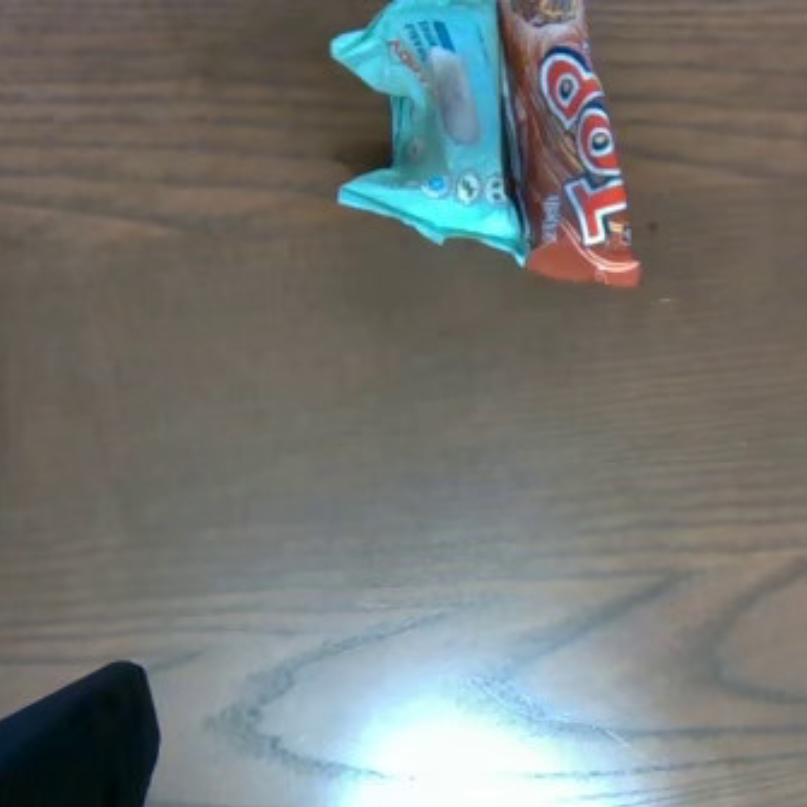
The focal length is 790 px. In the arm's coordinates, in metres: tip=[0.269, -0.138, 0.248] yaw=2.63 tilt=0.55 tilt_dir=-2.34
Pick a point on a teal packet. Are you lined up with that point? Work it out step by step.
Teal packet: pixel (427, 59)
Where the gripper would land: (430, 552)
Gap right in the image ≈ -0.006 m
Gap up in the image ≈ 0.203 m
Image right, in the arm's axes = (cos(yaw), sin(yaw)) = (cos(2.63), sin(2.63)) = (-0.872, 0.490)
Image up, in the arm's axes = (-sin(yaw), cos(yaw)) = (-0.490, -0.872)
Move = gap right * image right + gap up * image up = -0.006 * (-0.872, 0.490) + 0.203 * (-0.490, -0.872) = (-0.094, -0.180) m
New position = tip + move = (0.269, -0.138) + (-0.094, -0.180) = (0.175, -0.318) m
Distance to move = sqrt((-0.094)^2 + (-0.180)^2) = 0.203 m
Lined up (within 0.02 m)? 0.203 >= 0.02, so no
